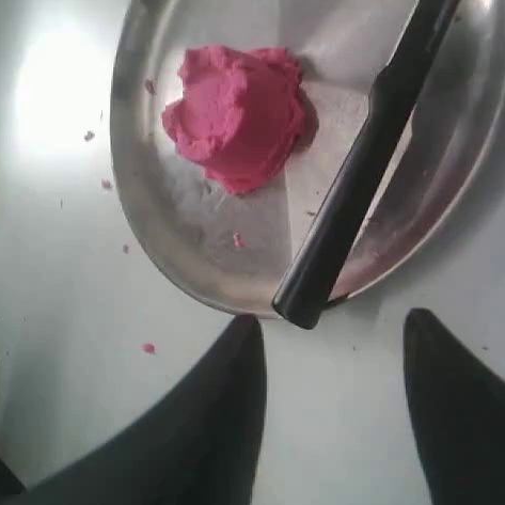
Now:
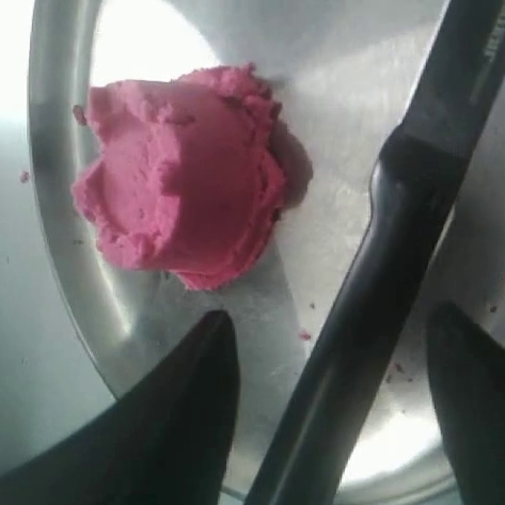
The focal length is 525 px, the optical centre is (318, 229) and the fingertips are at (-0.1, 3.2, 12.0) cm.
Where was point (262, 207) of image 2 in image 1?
[288, 131]
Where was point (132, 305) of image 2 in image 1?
[183, 210]
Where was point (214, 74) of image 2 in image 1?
[263, 50]
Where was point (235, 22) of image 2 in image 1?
[277, 21]
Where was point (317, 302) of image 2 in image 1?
[321, 189]
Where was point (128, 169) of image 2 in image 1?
[204, 101]
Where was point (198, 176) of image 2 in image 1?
[255, 100]
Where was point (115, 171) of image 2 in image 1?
[193, 103]
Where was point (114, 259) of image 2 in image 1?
[190, 155]
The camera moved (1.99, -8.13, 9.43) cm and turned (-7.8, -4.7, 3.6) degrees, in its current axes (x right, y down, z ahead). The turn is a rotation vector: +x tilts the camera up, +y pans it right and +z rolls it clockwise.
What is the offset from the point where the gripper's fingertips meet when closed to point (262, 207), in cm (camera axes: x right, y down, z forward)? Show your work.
Same point in image 1: (288, 131)
Lens distortion: small
Without the rotation = (288, 131) rotated by (7.8, 4.7, -3.6) degrees = (322, 56)
Disparity in y = 56 - 207 = -151 px
Pixels from centre = 56 - 229 = -173 px
Depth = (focal length · move down - pixels from centre · move ahead) / disparity = (525 · (-8.13) - (-173) · 9.43) / (-151) = (-4268.25 - (-1631.39)) / (-151) = -2636.86 / (-151) = 17.5 cm
Right of the camera = (x - centre x) · depth / focal length = (262 - 318) · 17.5 / 525 = -1.9 cm
Down from the camera = (y - centre y) · depth / focal length = (207 - 229) · 17.5 / 525 = -0.7 cm
From the fingertips = (right, down, depth) - fingertips = (-1.9, -0.7, 17.5) - (-0.1, 3.2, 12.0) = (-1.8, -3.9, 5.5) cm
Between the fingers? no
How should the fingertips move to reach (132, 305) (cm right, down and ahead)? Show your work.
Same point in image 1: (183, 210)
Lens distortion: small
Without the rotation = (183, 210) rotated by (7.8, 4.7, -3.6) degrees = (223, 146)
Disparity in y = 146 - 305 = -159 px
Pixels from centre = 146 - 229 = -83 px
Depth = (focal length · move down - pixels from centre · move ahead) / disparity = (525 · (-8.13) - (-83) · 9.43) / (-159) = (-4268.25 - (-782.69)) / (-159) = -3485.56 / (-159) = 21.9 cm
Right of the camera = (x - centre x) · depth / focal length = (132 - 318) · 21.9 / 525 = -7.8 cm
Down from the camera = (y - centre y) · depth / focal length = (305 - 229) · 21.9 / 525 = 3.2 cm
From the fingertips = (right, down, depth) - fingertips = (-7.8, 3.2, 21.9) - (-0.1, 3.2, 12.0) = (-7.7, 0.0, 9.9) cm
Between the fingers? no
